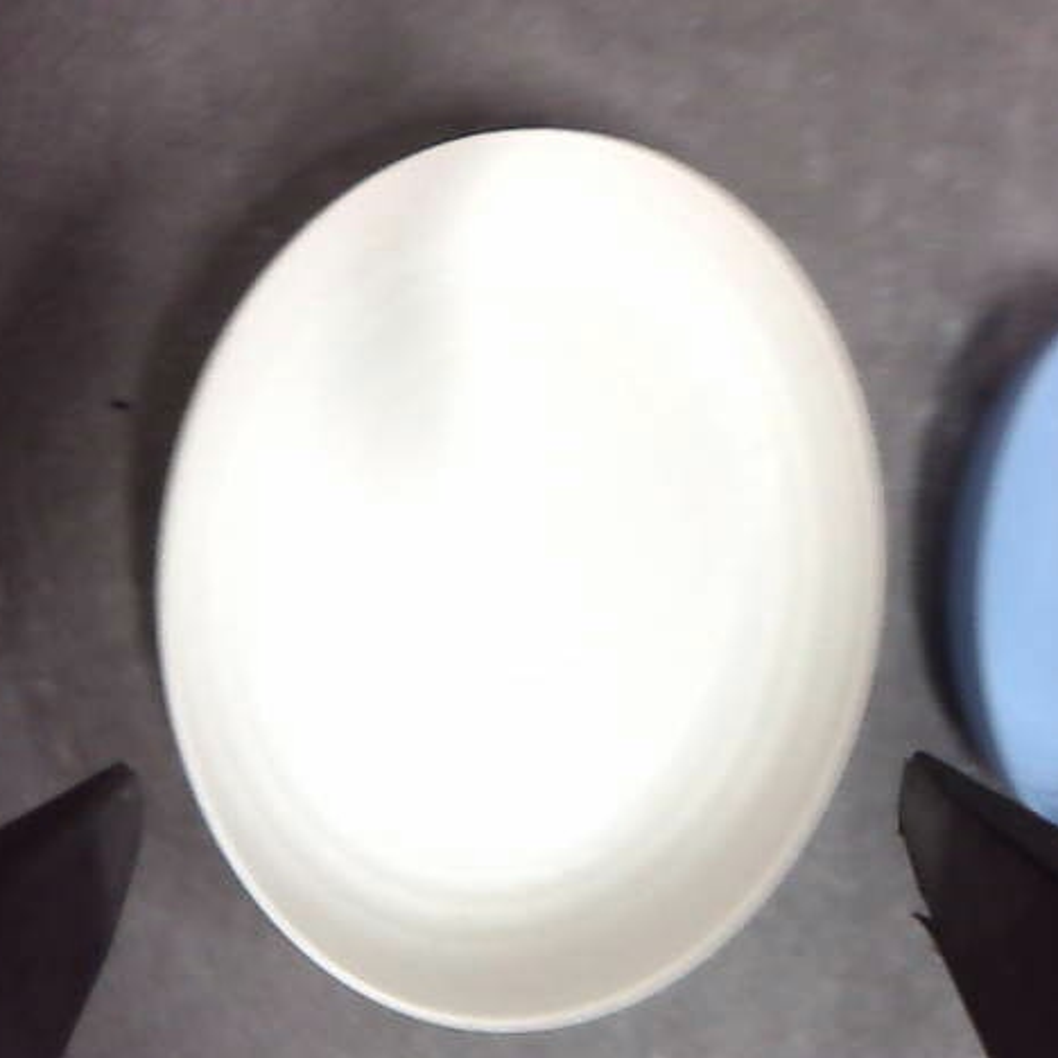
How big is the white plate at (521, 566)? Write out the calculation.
Physical size ≈ 19.9 cm
Opposite edges: (519, 132), (519, 1032)
Apparent size = 1032 − 132 = 900 px
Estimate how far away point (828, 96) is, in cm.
31.4
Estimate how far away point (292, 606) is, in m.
0.223
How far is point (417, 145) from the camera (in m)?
0.238
